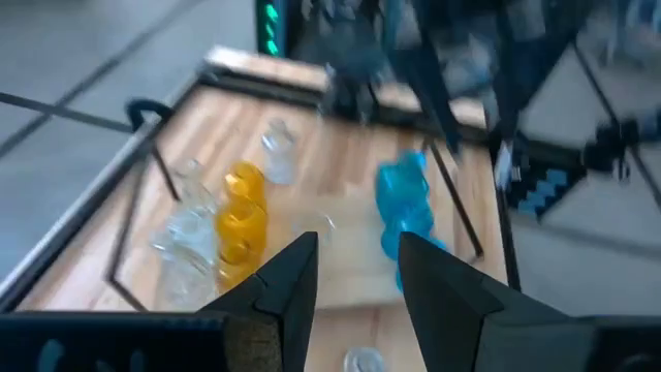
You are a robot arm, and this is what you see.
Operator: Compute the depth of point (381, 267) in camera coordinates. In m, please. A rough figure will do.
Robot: 0.5
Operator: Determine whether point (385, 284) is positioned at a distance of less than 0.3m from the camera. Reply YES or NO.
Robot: NO.
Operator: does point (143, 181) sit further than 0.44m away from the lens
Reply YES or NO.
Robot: YES.
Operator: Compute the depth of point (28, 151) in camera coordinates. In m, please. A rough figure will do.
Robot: 1.7
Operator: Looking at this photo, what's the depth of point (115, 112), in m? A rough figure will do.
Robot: 2.0
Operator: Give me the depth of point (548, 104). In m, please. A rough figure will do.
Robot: 2.5
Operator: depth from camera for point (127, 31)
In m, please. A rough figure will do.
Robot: 2.5
